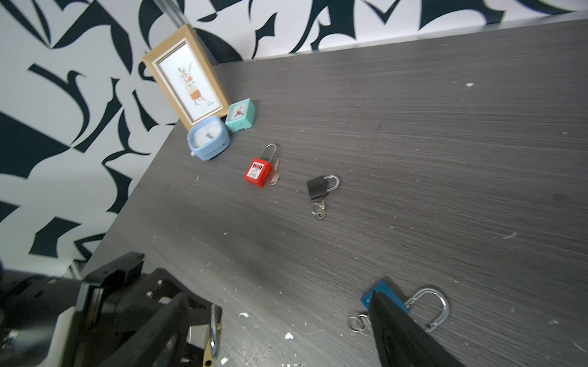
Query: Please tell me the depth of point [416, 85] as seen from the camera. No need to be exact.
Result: 35 cm.
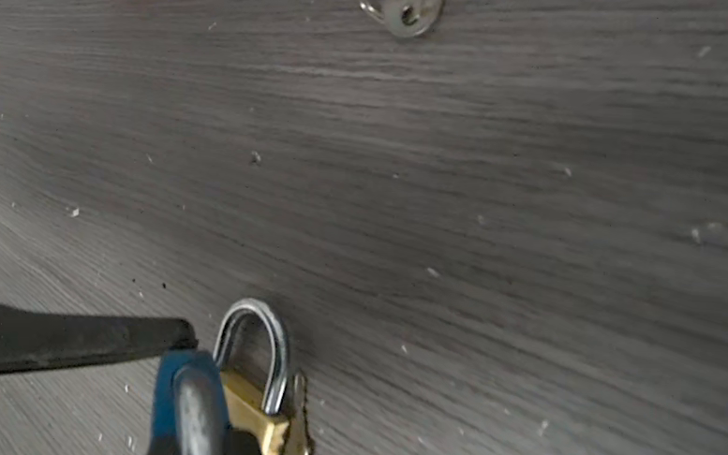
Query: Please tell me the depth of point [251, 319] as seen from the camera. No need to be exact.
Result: 20 cm.
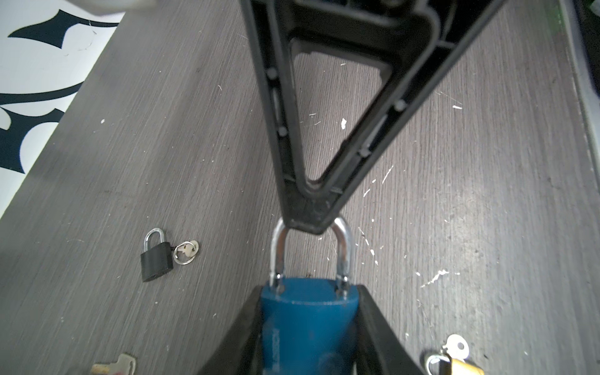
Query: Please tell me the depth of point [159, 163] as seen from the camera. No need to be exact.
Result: 28 cm.
